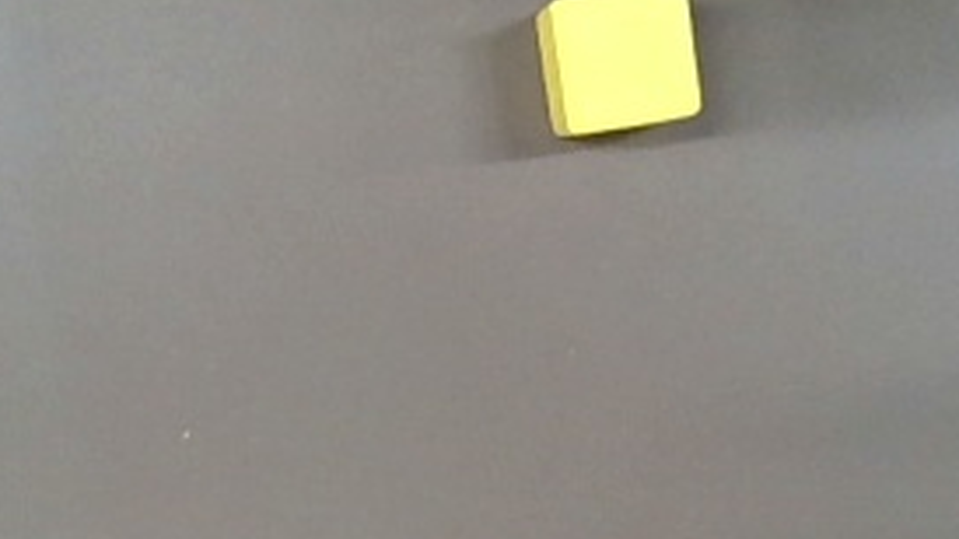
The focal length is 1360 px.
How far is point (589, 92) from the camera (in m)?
0.496
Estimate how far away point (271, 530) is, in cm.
57.6
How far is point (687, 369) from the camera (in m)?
0.561
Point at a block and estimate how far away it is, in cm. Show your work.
Position in the image: (617, 61)
Endpoints: (544, 73), (699, 47)
Size in the image = sqrt((699 - 544)^2 + (73 - 47)^2) = 157 px
Physical size: about 5.7 cm
Depth = focal length * physical size / size in the image = 1360 * 5.7 / 157 = 49.4 cm
